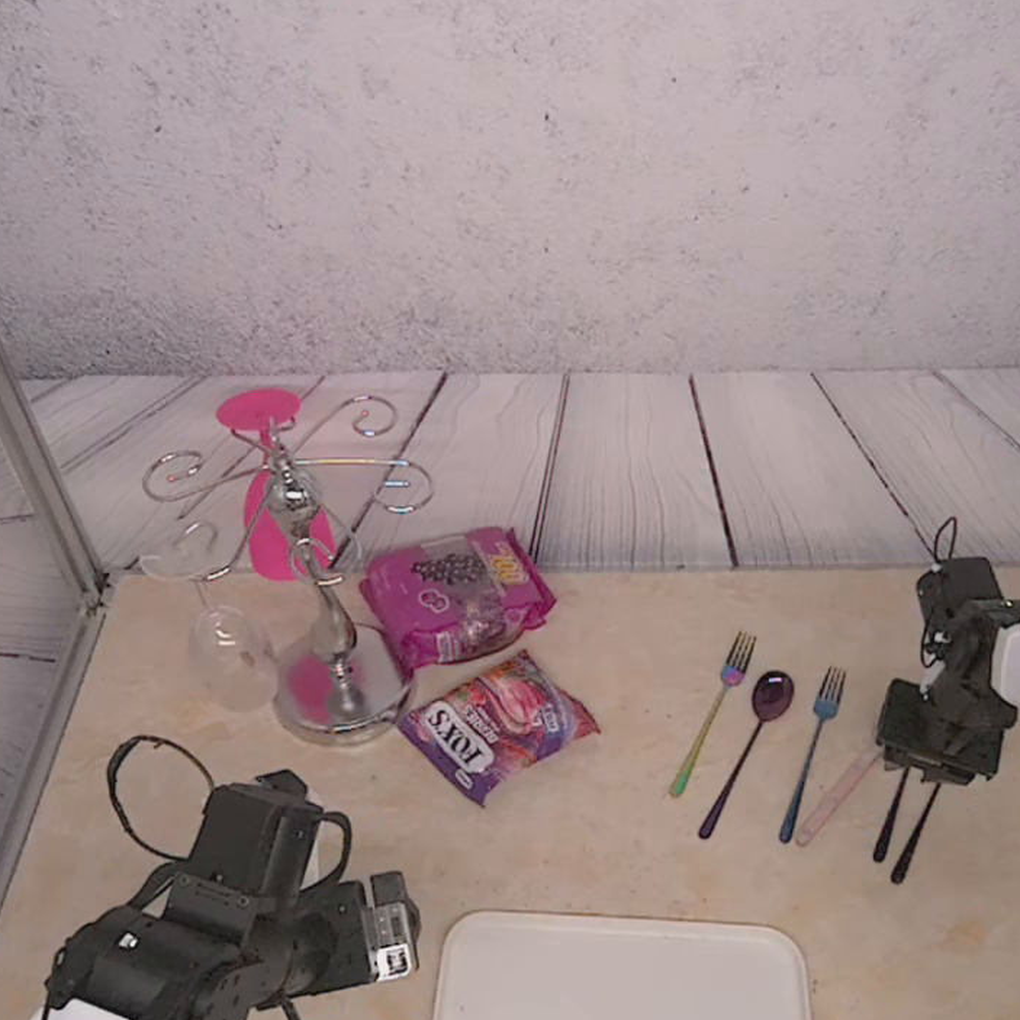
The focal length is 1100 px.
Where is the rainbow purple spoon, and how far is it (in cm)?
(771, 698), 110.9 cm
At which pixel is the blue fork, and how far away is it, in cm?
(830, 689), 112.6 cm
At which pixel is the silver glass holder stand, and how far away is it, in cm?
(340, 682), 111.9 cm
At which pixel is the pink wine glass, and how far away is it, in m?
(286, 534), 0.972 m
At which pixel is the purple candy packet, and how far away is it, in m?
(496, 723), 1.075 m
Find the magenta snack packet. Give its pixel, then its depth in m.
(469, 592), 1.133 m
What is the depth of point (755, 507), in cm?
120.4
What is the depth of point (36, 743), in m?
1.150
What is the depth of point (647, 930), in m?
0.952
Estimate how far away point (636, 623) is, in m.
1.200
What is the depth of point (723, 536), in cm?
123.9
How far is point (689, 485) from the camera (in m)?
1.183
